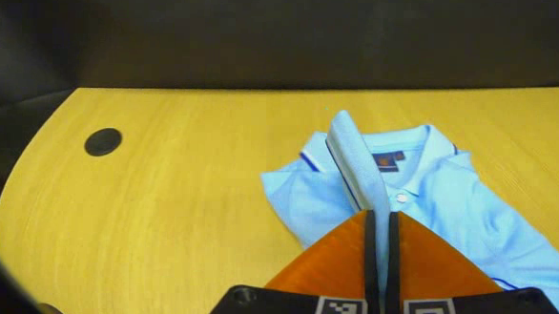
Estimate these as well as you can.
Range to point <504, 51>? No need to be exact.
Roughly 0.34 meters.
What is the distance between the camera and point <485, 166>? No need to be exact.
The depth is 0.27 meters.
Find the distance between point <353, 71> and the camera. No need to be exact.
About 0.38 meters from the camera.
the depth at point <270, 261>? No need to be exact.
I'd estimate 0.22 meters.
